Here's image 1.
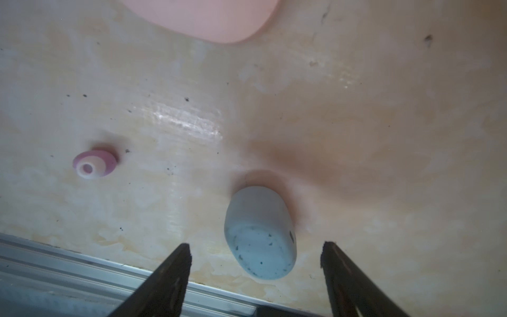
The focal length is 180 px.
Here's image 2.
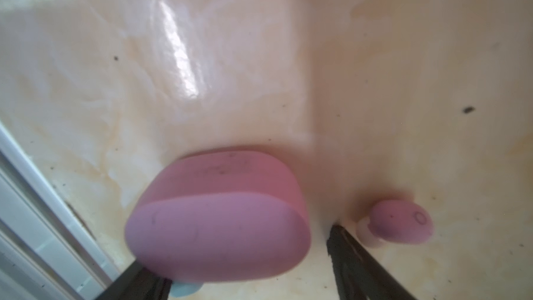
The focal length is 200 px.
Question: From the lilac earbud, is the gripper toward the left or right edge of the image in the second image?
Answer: left

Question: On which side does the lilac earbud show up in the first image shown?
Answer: left

